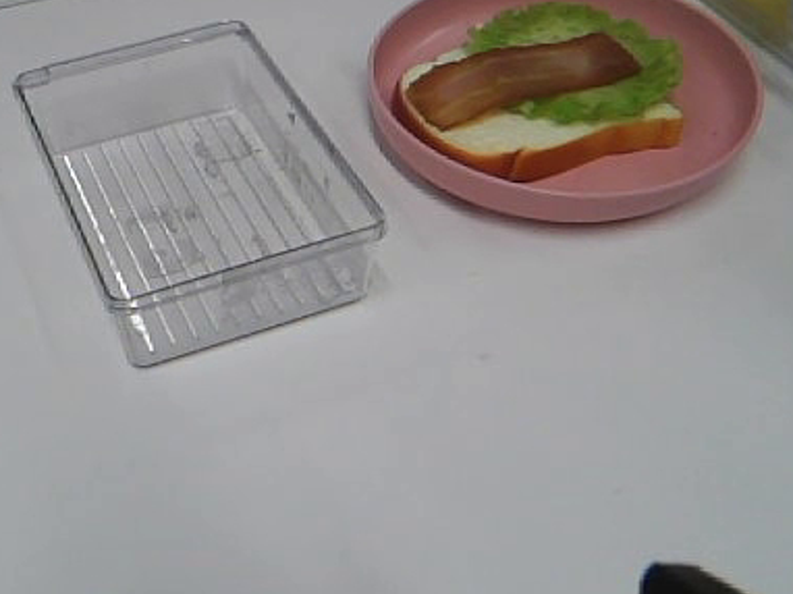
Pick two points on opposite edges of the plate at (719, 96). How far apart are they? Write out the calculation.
Actual span ~ 20.6 cm
Edges: (370, 96), (762, 96)
Apparent span = 762 - 370 = 392 px
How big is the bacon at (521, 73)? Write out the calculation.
Actual span ~ 12.5 cm
Edges: (412, 104), (622, 46)
Apparent span = sqrt((622 - 412)**2 + (104 - 46)**2) = 218 px
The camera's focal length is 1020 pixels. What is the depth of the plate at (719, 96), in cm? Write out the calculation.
Depth = focal length * actual span / apparent span = 1020 * 20.6 / 392 = 53.6 cm
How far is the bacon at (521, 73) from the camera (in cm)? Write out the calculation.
Depth = focal length * actual span / apparent span = 1020 * 12.5 / 218 = 58.5 cm
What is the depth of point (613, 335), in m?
0.48
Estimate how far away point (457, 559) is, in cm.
40.5
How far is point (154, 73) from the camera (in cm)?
57.3
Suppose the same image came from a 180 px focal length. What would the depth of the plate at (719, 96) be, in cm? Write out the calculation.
Depth = focal length * actual span / apparent span = 180 * 20.6 / 392 = 9.5 cm
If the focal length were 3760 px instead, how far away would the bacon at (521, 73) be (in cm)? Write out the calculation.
Depth = focal length * actual span / apparent span = 3760 * 12.5 / 218 = 215.6 cm
